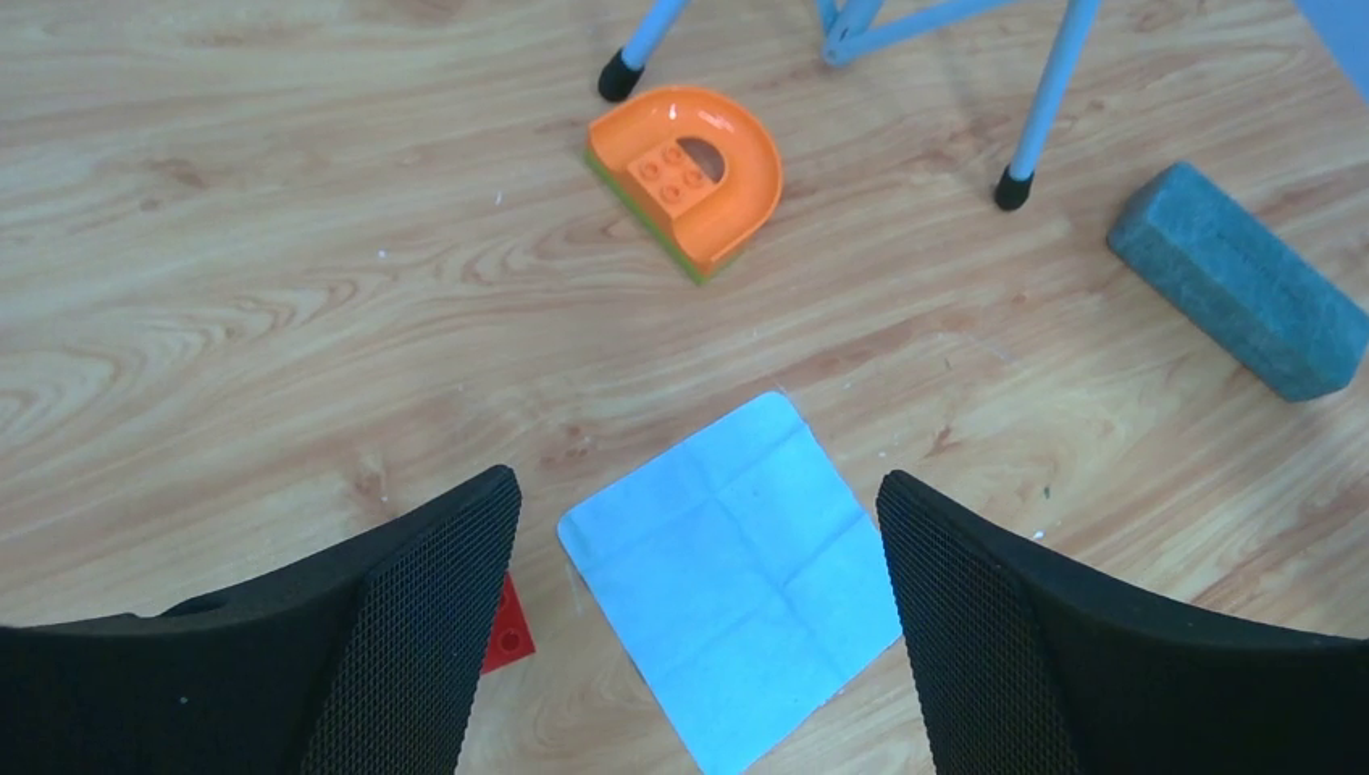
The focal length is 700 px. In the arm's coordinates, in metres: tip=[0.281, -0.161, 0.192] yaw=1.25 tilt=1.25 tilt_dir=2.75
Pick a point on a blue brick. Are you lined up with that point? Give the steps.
Blue brick: pixel (1185, 238)
Going straight down, the gripper lands at: (611, 574)
Offset right in the picture ~ 0.328 m
Offset up in the picture ~ 0.205 m
Picture right, in the arm's axes = (cos(yaw), sin(yaw)) = (cos(1.25), sin(1.25)) = (0.315, 0.949)
Picture up, in the arm's axes = (-sin(yaw), cos(yaw)) = (-0.949, 0.315)
Move = offset right * picture right + offset up * picture up = 0.328 * (0.315, 0.949) + 0.205 * (-0.949, 0.315) = (-0.091, 0.376) m
Target = tip + move = (0.281, -0.161) + (-0.091, 0.376) = (0.190, 0.215) m
Length of the move = sqrt((-0.091)**2 + 0.376**2) = 0.387 m
Lined up (within 0.02 m)? 0.387 >= 0.02, so no
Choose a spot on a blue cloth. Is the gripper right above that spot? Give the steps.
Blue cloth: pixel (725, 549)
Going straight down, the gripper lands at: (611, 574)
Offset right in the picture ~ 0.054 m
Offset up in the picture ~ 0.015 m
Picture right, in the arm's axes = (cos(yaw), sin(yaw)) = (cos(1.25), sin(1.25)) = (0.315, 0.949)
Picture up, in the arm's axes = (-sin(yaw), cos(yaw)) = (-0.949, 0.315)
Move = offset right * picture right + offset up * picture up = 0.054 * (0.315, 0.949) + 0.015 * (-0.949, 0.315) = (0.003, 0.056) m
Target = tip + move = (0.281, -0.161) + (0.003, 0.056) = (0.284, -0.105) m
Length of the move = sqrt(0.003**2 + 0.056**2) = 0.056 m
Lined up (within 0.02 m)? 0.056 >= 0.02, so no
